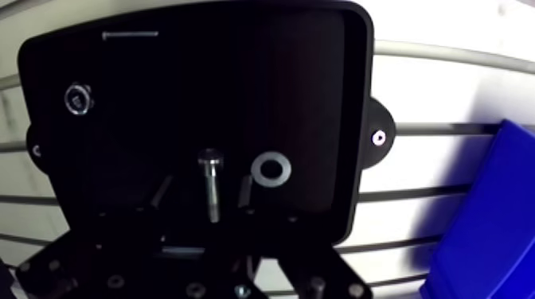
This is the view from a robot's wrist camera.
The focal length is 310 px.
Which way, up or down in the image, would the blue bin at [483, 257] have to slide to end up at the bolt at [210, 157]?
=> up
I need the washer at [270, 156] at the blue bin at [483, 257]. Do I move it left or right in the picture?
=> right
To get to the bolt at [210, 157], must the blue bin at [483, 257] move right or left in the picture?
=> left
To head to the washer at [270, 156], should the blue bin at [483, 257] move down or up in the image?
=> up
